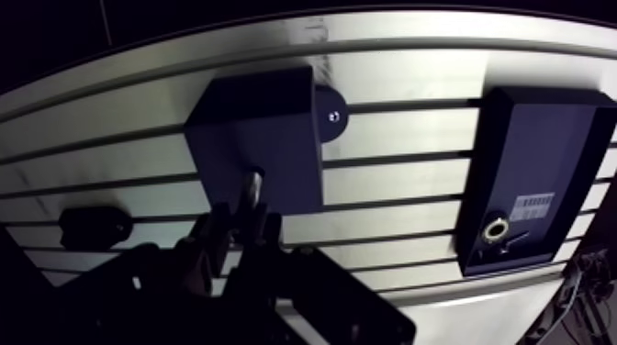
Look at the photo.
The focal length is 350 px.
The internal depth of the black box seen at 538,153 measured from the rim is 2.4 centimetres.
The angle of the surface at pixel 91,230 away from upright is 49°.
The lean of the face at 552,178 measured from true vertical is 89°.
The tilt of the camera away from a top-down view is 38°.
